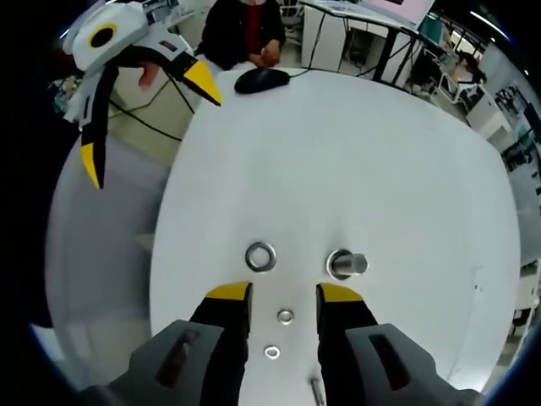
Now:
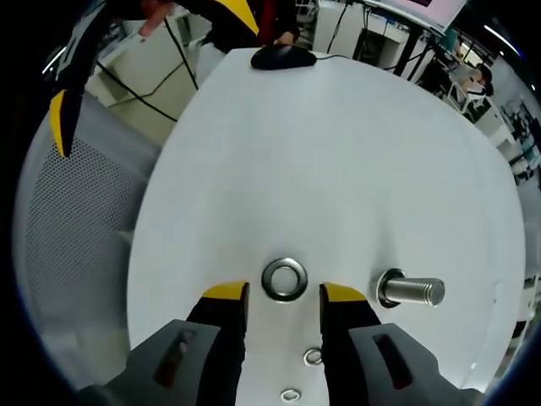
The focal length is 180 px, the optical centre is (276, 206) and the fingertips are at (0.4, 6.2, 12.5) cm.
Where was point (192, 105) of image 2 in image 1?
[190, 129]
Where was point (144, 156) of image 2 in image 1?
[155, 175]
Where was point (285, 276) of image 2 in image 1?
[260, 253]
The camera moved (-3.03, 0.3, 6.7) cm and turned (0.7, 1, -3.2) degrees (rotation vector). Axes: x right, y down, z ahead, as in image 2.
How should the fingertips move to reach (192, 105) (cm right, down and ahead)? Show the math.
Match in image 1: (190, 129)
Lens distortion: too large to triangulate
Estimated depth ≈ 19.8 cm
Right of the camera ≈ -11.6 cm
Down from the camera ≈ -13.9 cm
From the fingertips = (right, down, depth) - fingertips = (-11.6, -13.9, 19.8) - (0.4, 6.2, 12.5) = (-12.0, -20.1, 7.3) cm
Between the fingers? no
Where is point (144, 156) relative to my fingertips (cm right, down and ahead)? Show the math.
Match in image 1: (155, 175)
Lens distortion: too large to triangulate
Estimated depth ≈ 16.3 cm
Right of the camera ≈ -15.6 cm
Down from the camera ≈ -5.9 cm
From the fingertips = (right, down, depth) - fingertips = (-15.6, -5.9, 16.3) - (0.4, 6.2, 12.5) = (-16.0, -12.1, 3.8) cm
Between the fingers? no
